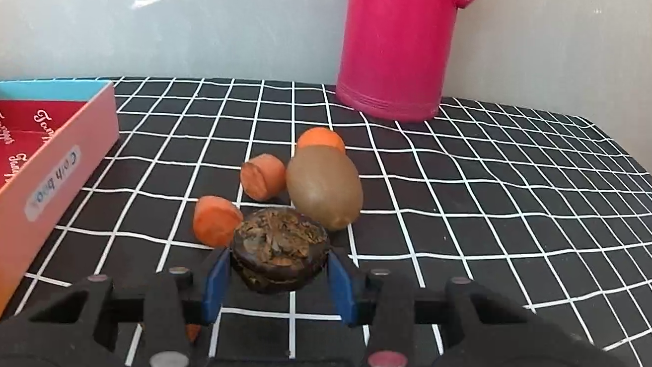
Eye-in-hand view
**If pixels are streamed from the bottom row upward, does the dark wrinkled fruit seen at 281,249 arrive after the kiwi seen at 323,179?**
no

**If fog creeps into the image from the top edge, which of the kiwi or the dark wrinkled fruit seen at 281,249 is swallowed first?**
the kiwi

